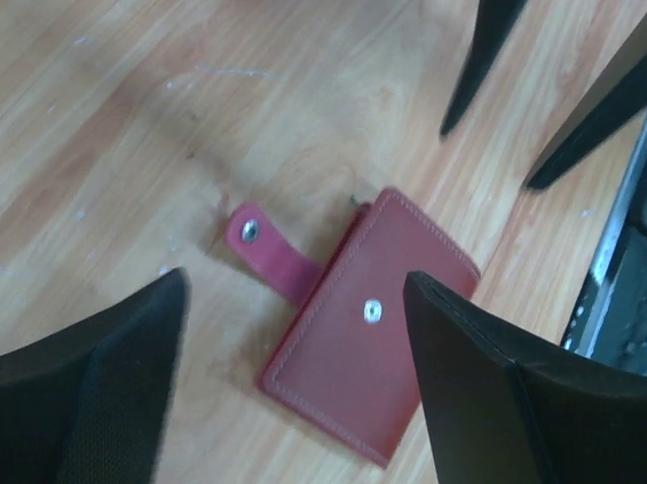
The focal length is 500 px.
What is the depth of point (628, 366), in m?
0.306
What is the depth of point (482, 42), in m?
0.132
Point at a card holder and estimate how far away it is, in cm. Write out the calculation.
Pixel: (369, 330)
Endpoints: (278, 400), (387, 189)
Apparent size = √((387 - 278)² + (400 - 189)²) = 237 px
Actual size ≈ 10.2 cm
Depth = focal length · actual size / apparent size = 500 · 10.2 / 237 = 21.5 cm
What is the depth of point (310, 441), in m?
0.222
